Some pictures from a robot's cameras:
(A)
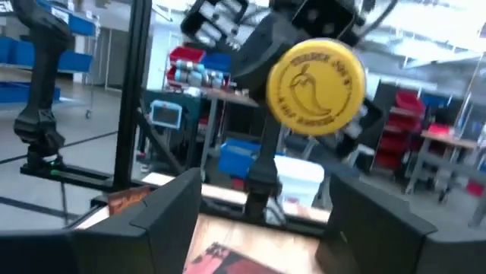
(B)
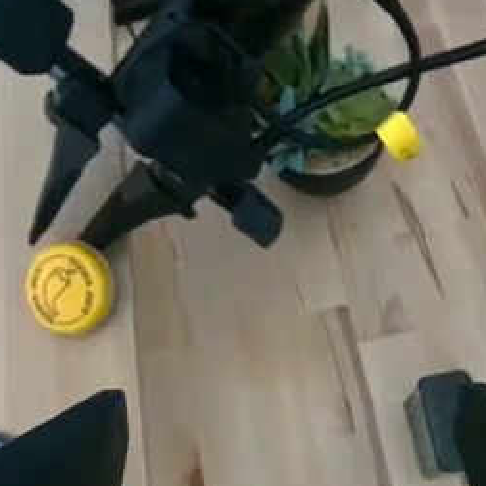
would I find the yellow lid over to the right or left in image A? right
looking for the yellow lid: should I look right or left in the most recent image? left
